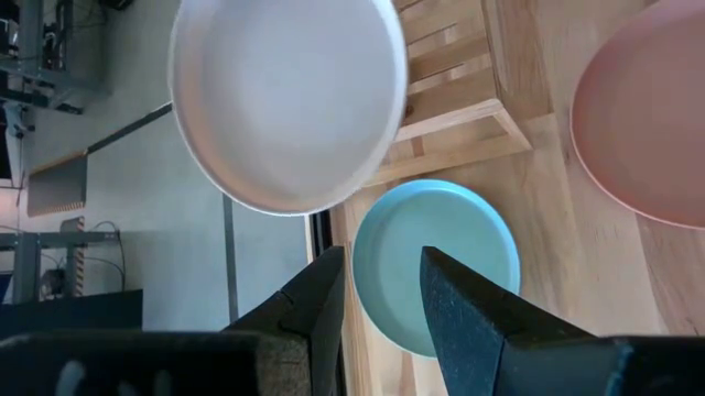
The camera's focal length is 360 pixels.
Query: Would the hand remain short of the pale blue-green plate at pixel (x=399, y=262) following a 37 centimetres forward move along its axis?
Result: No.
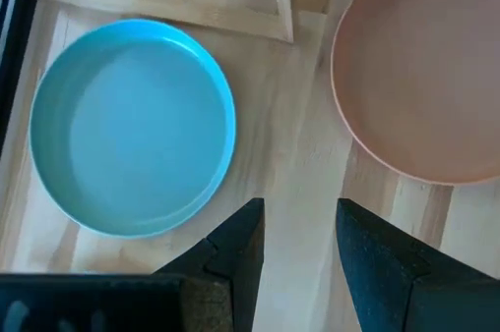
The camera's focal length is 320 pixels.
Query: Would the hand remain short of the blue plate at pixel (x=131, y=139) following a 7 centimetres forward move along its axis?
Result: Yes.
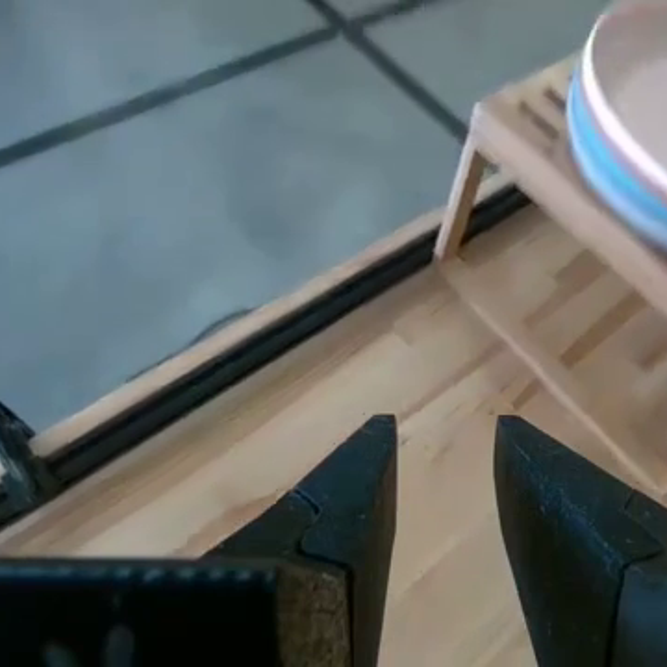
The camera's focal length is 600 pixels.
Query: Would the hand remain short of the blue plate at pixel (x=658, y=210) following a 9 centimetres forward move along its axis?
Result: Yes.
